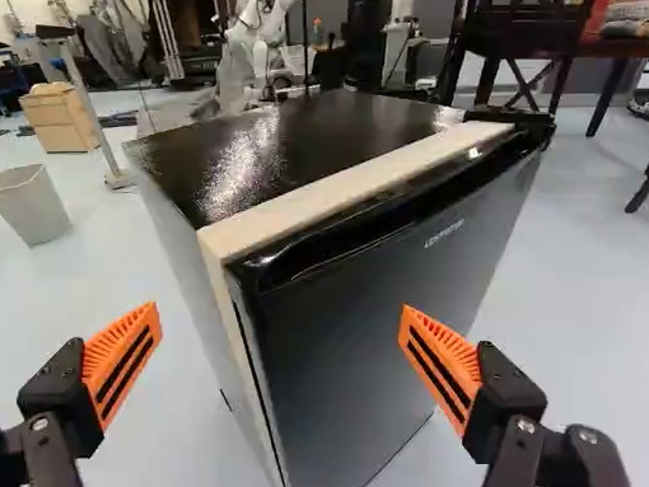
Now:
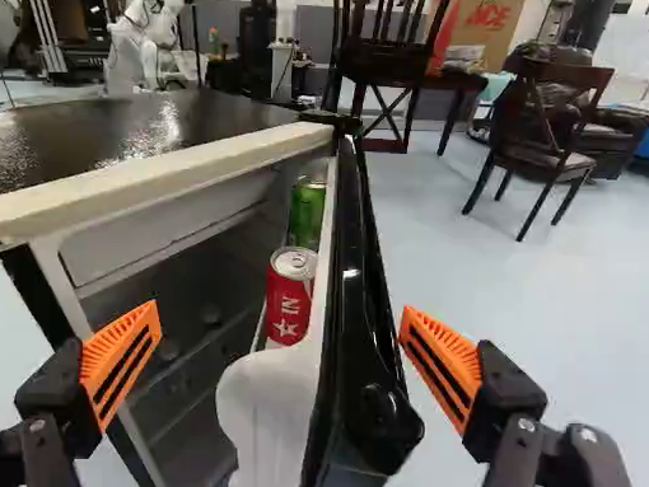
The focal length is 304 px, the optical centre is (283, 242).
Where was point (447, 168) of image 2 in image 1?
[599, 151]
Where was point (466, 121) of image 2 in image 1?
[626, 93]
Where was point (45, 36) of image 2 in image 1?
[167, 47]
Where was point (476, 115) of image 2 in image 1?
[640, 84]
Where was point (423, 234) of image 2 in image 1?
[570, 236]
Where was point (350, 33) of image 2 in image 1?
[479, 1]
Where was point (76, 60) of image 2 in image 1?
[192, 66]
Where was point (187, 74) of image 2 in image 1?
[294, 69]
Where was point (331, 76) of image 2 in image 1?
[450, 53]
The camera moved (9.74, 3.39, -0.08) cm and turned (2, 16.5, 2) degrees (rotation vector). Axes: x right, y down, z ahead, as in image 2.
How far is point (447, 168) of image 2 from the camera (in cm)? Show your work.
In image 1: (599, 151)
Lens distortion: too large to triangulate
Depth by eye ≈ 272.3 cm
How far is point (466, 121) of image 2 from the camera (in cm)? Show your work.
In image 1: (626, 93)
Lens distortion: too large to triangulate
Depth by eye ≈ 393.7 cm
